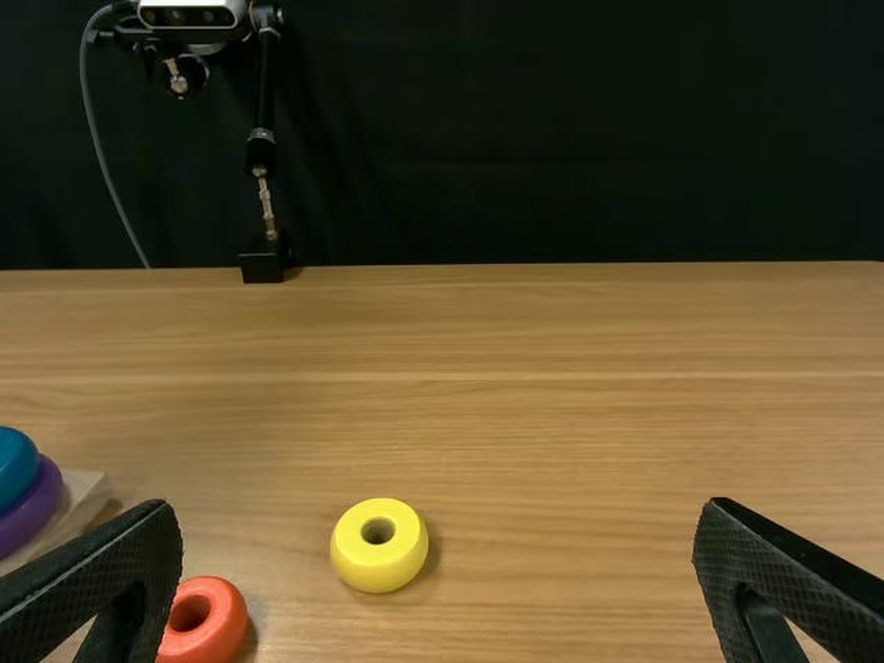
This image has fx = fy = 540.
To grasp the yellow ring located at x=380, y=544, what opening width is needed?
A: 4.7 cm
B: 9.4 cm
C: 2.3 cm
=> A
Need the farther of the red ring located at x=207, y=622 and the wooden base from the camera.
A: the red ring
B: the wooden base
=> B
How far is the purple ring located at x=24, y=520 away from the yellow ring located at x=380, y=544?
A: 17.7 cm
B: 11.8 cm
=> A
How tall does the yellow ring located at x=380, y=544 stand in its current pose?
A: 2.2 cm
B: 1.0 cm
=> A
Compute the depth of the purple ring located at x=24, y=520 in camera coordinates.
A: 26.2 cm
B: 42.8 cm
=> A
